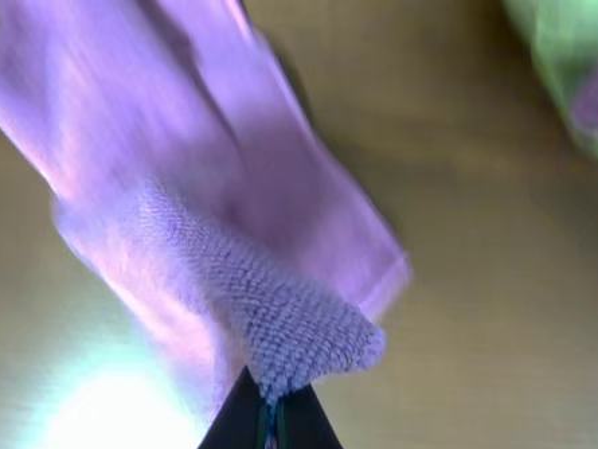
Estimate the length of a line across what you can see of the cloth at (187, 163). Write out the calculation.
Actual size ≈ 13.8 cm
Edge pixels: (68, 242), (292, 95)
Size in the image = sqrt((292 - 68)^2 + (242 - 95)^2) = 268 px
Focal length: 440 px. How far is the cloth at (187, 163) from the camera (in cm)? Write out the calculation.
Depth = focal length * actual size / size in the image = 440 * 13.8 / 268 = 22.7 cm
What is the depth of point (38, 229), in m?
0.224
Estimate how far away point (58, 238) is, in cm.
22.4
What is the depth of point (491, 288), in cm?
22.6
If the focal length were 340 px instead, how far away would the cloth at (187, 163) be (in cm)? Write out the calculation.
Depth = focal length * actual size / size in the image = 340 * 13.8 / 268 = 17.5 cm
